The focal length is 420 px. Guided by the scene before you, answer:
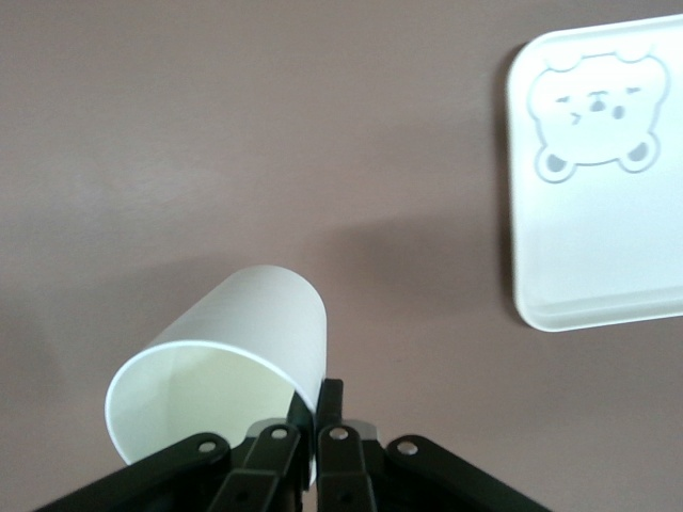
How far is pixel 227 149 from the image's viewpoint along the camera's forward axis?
1.002 feet

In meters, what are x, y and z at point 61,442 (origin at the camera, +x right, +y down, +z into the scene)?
(-0.250, 0.160, 0.362)

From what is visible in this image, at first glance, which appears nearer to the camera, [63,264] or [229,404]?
[229,404]

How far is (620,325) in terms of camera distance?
0.344m

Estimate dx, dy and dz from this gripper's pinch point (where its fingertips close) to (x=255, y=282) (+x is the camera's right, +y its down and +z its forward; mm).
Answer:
(-29, -53, 20)

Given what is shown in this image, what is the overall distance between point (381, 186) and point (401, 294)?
8.8 centimetres

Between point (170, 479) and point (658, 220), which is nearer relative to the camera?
point (170, 479)

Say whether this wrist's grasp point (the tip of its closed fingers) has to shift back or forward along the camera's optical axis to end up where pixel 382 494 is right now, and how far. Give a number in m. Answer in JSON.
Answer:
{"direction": "back", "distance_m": 0.056}

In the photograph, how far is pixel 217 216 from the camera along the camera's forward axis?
0.317 m

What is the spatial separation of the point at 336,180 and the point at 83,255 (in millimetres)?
207

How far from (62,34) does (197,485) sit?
1.057ft

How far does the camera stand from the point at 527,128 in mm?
302

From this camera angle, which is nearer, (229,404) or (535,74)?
(229,404)

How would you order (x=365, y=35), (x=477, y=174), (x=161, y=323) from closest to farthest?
(x=365, y=35) < (x=477, y=174) < (x=161, y=323)

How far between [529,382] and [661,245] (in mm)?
151

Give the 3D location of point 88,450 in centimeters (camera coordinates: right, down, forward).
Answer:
(-22.8, 16.9, 36.4)

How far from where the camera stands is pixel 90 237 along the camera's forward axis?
1.047 feet

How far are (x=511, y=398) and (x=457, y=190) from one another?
0.189 meters

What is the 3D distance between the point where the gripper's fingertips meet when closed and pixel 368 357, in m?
0.186

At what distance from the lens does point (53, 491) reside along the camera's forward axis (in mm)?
374

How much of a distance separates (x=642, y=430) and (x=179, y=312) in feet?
1.371

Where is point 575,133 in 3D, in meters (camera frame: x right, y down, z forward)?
(0.171, -0.094, 0.304)

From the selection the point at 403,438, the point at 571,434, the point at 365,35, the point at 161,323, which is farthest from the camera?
the point at 571,434

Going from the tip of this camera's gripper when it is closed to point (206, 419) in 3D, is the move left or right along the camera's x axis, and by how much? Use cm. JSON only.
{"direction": "left", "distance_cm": 5.1}

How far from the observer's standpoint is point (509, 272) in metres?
0.331

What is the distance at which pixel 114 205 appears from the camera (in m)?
0.314

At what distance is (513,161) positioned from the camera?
0.308 meters
